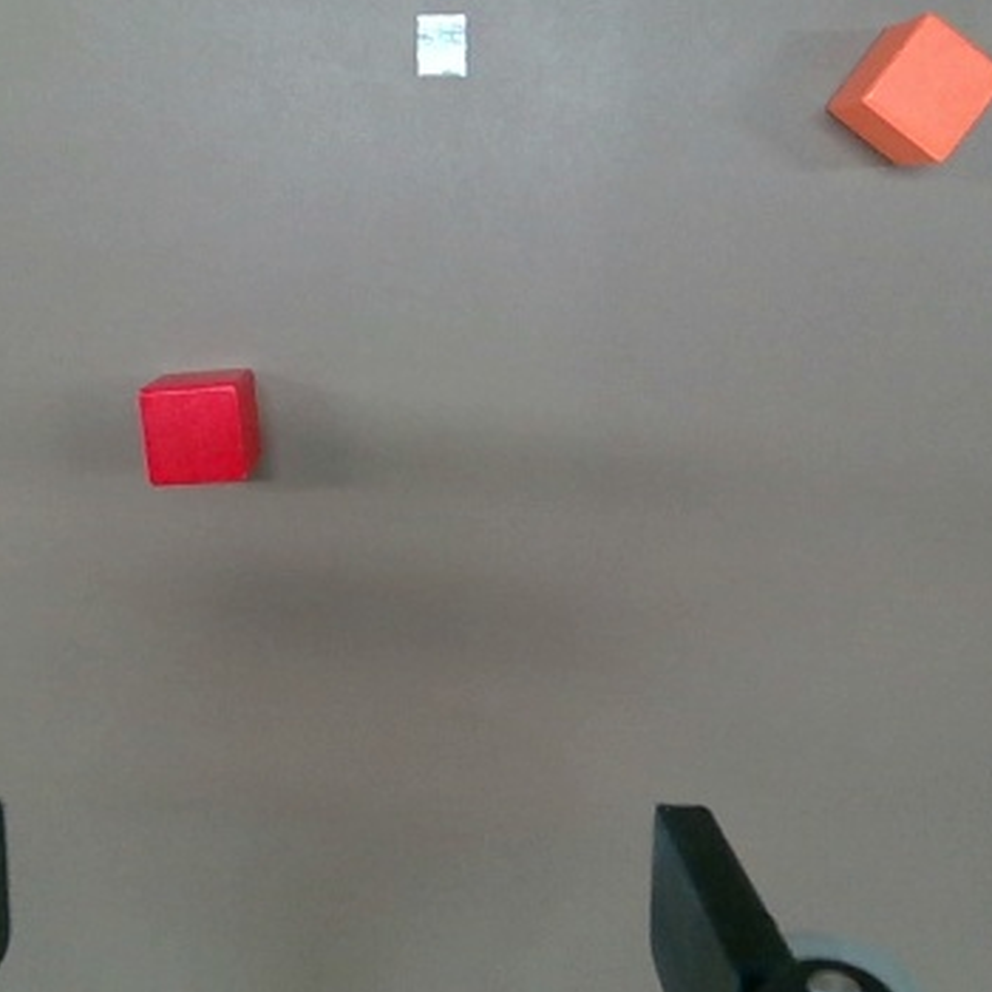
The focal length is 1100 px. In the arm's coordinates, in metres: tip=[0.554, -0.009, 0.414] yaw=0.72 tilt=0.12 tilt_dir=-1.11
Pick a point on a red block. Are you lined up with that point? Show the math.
Red block: at (202, 437)
Going straight down, the gripper lands at: (407, 367)
Error right in the picture ≈ -0.100 m
Error up in the picture ≈ -0.026 m
Picture right, in the arm's axes = (cos(yaw), sin(yaw)) = (cos(0.72), sin(0.72)) = (0.752, 0.659)
Picture up, in the arm's axes = (-sin(yaw), cos(yaw)) = (-0.659, 0.752)
Move = error right × picture right + error up × picture up = -0.100 × (0.752, 0.659) + (-0.026) × (-0.659, 0.752) = (-0.058, -0.085) m
Goal = tip + move = (0.554, -0.009) + (-0.058, -0.085) = (0.496, -0.094) m
Length of the move = √((-0.058)² + (-0.085)²) = 0.103 m
Lined up (within 0.02 m)? 0.103 ≥ 0.02, so no
